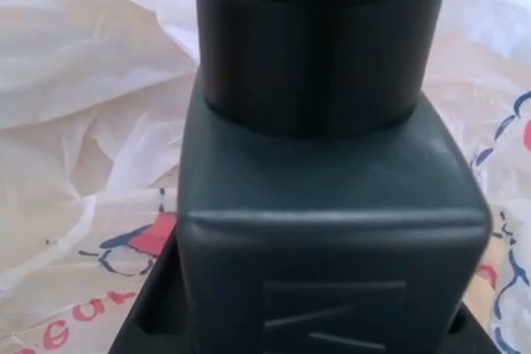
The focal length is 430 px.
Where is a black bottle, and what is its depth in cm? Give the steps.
Pixel: (333, 222)
Endpoints: (178, 195), (481, 195)
Size in pixels = 481 - 178 = 303 px
Real size ≈ 3.7 cm
Depth = focal length × real size / size in pixels = 430 × 3.7 / 303 = 5.3 cm
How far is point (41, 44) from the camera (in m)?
0.176
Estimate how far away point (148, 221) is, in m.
0.184
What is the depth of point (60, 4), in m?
0.160
